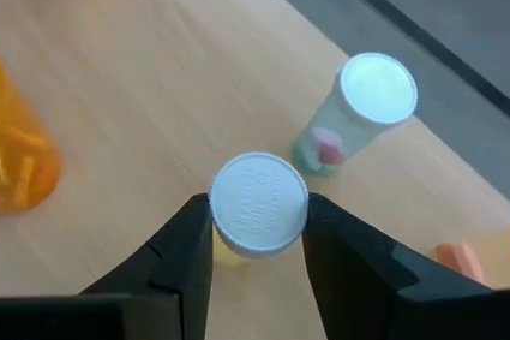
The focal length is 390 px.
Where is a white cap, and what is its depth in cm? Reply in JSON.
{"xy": [259, 194], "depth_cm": 9.9}
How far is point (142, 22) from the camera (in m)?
0.20
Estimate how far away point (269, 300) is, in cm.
15.6
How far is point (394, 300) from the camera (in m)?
0.06
